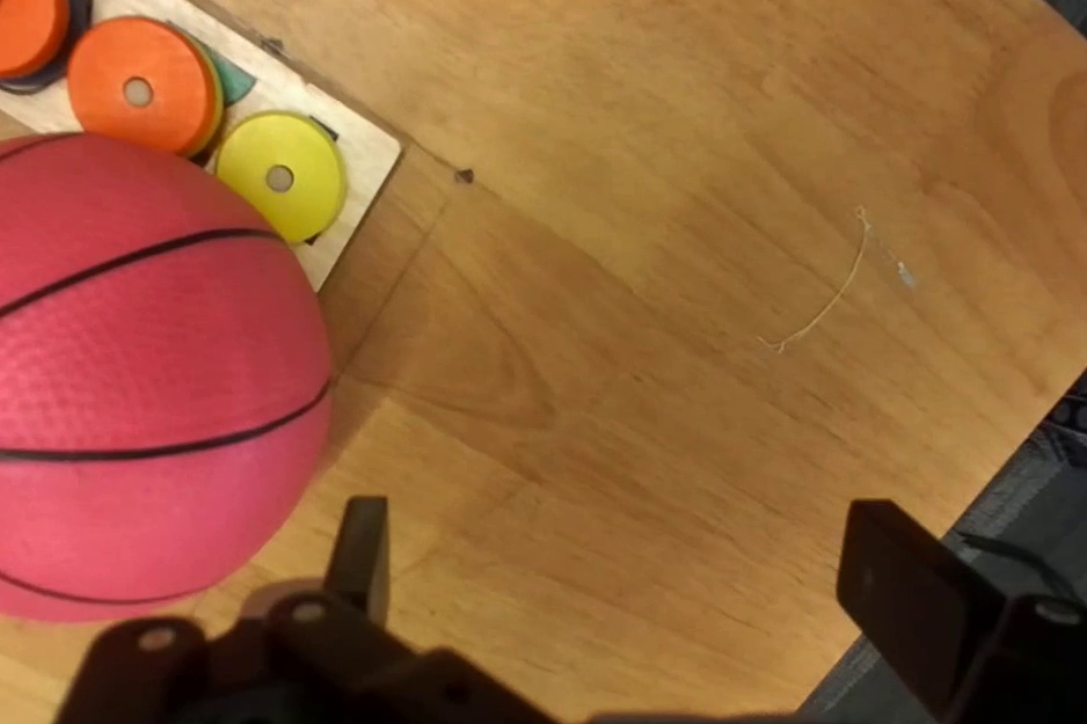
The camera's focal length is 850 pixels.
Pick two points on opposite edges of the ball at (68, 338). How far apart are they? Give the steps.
Physical size ≈ 10.8 cm
Edge pixels: (68, 136), (68, 620)
Apparent size = 620 − 136 = 484 px
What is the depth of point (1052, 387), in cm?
31.7
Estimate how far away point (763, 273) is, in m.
0.293
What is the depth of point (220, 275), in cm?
18.6
